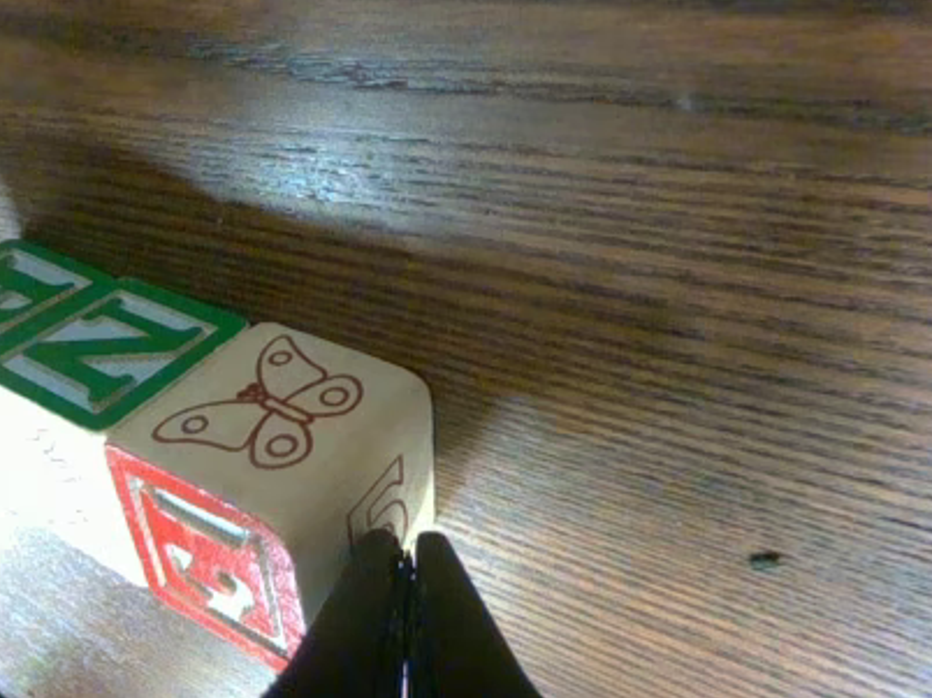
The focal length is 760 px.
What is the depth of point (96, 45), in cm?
10.4
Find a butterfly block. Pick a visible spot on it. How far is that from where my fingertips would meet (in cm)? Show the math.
Where the fingertips would meet: at (399, 568), depth ~ 9.5 cm
Butterfly block: at (272, 460), depth ~ 8.8 cm
Ahead = object depth - fingertip depth = 8.8 - 9.5 = -0.7 cm
Right of the fingertips ~ -1.5 cm
Down from the fingertips ~ -1.5 cm
Straight-line distance = sqrt(ahead**2 + right**2 + down**2) = sqrt((-0.7)**2 + (-1.5)**2 + (-1.5)**2) = 2.2 cm
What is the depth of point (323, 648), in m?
0.064
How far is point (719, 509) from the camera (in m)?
0.085
